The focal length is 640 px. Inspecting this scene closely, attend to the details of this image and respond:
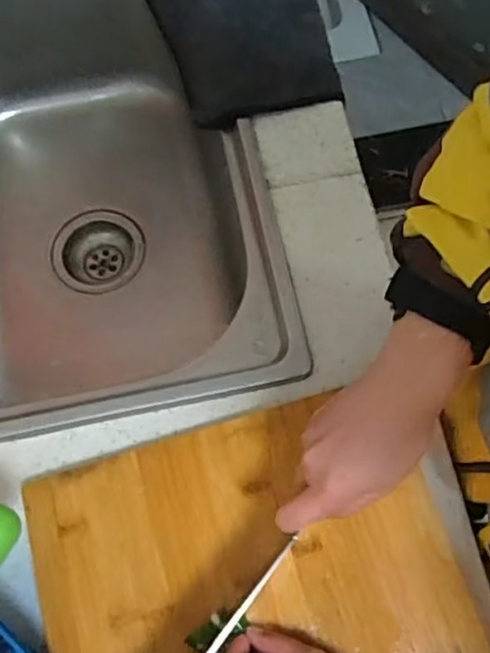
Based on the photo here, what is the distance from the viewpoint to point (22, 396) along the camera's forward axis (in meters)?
0.671

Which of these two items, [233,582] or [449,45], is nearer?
[233,582]

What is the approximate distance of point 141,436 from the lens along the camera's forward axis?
0.498 m

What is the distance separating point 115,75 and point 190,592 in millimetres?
632

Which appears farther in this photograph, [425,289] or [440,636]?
[440,636]

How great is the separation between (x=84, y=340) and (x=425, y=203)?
45.7cm

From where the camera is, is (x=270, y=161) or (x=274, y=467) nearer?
(x=274, y=467)

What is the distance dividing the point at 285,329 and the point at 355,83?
1.243 meters

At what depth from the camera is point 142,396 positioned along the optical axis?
1.665 feet

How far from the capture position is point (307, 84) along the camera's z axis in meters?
0.635

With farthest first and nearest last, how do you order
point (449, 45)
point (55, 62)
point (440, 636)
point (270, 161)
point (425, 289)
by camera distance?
point (449, 45), point (55, 62), point (270, 161), point (440, 636), point (425, 289)

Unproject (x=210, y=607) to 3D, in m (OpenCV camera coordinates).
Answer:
(-0.023, 0.190, 0.427)

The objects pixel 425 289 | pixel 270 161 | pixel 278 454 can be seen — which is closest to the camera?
pixel 425 289

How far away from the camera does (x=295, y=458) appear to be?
47.0 cm

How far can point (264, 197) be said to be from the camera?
1.863ft

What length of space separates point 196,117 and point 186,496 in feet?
1.249

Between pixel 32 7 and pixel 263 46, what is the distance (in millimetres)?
267

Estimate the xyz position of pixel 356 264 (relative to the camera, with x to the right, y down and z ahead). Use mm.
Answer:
(94, -52, 541)

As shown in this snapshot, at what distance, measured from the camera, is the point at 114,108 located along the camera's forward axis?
0.810 m

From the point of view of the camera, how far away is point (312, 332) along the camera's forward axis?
0.518 meters

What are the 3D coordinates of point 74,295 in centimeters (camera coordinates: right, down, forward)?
(-19.2, -3.3, 73.3)

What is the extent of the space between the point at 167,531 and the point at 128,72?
0.586 m

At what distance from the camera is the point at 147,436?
1.633 ft
